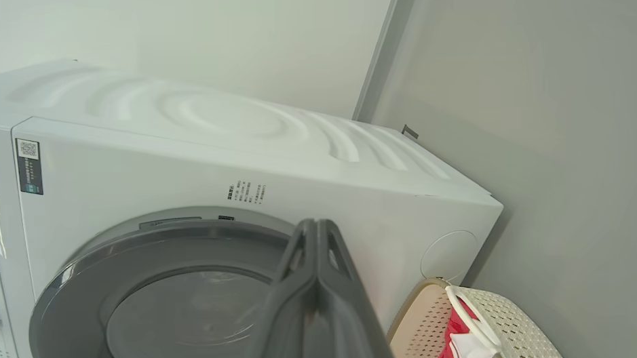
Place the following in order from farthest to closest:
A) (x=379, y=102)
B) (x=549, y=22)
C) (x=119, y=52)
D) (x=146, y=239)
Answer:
(x=379, y=102) → (x=119, y=52) → (x=549, y=22) → (x=146, y=239)

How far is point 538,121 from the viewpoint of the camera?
547 mm

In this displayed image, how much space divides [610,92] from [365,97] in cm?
74.6

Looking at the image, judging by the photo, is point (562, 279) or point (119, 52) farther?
point (119, 52)

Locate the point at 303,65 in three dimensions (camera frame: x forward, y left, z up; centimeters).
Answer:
(105.7, 5.0, 33.4)

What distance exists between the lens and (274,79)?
104.9 cm

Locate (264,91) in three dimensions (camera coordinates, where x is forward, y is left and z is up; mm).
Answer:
(1052, 167, 258)

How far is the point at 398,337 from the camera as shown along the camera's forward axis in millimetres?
515

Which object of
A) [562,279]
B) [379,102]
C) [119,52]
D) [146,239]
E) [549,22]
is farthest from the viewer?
[379,102]

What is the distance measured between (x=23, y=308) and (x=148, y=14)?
78.1 centimetres

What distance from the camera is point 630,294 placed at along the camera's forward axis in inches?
14.06

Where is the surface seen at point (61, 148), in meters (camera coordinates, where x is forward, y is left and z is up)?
(0.357, 0.282, 0.034)

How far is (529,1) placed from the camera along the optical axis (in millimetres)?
637

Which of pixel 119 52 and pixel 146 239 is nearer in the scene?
pixel 146 239

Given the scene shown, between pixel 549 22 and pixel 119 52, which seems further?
pixel 119 52

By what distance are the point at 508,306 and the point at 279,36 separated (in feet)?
2.918

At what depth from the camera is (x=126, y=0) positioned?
89.0 cm

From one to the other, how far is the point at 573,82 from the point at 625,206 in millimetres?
206

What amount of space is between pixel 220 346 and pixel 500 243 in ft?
1.625

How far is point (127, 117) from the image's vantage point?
46.1 cm

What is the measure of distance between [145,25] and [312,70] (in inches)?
18.43

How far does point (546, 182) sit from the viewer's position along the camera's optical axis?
50.1 centimetres

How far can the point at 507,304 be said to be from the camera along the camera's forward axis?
0.469 metres
